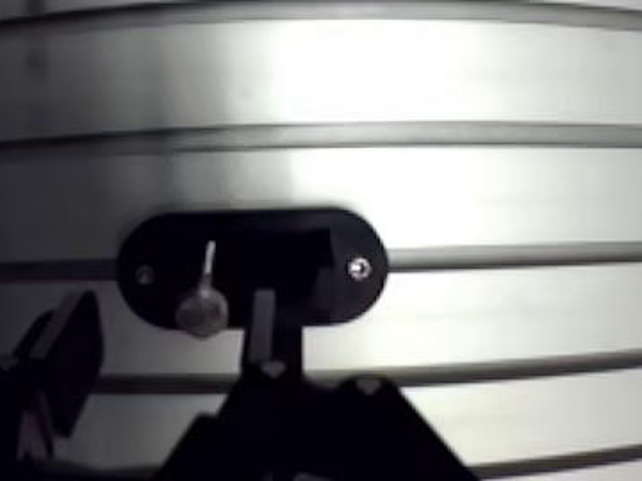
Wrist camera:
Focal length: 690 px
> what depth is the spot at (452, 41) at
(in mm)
~253 millimeters
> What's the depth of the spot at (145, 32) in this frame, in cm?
~24.6 centimeters
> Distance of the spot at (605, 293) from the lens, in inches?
~10.9 inches
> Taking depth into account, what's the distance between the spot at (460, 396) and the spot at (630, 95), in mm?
~147 millimeters
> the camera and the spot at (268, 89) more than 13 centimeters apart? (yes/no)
yes
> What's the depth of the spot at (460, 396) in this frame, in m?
~0.283 meters
